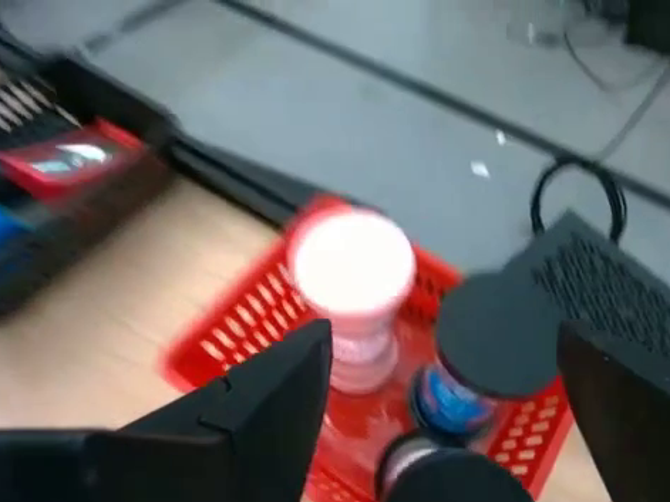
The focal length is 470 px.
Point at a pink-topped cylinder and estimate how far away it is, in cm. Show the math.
Location: (352, 270)
Edges: (302, 298), (406, 298)
Size in the image = 406 - 302 = 104 px
Physical size: about 3.7 cm
Depth = focal length * physical size / size in the image = 470 * 3.7 / 104 = 16.7 cm
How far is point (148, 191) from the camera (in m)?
0.28
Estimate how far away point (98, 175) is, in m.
0.26
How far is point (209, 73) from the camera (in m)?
1.42
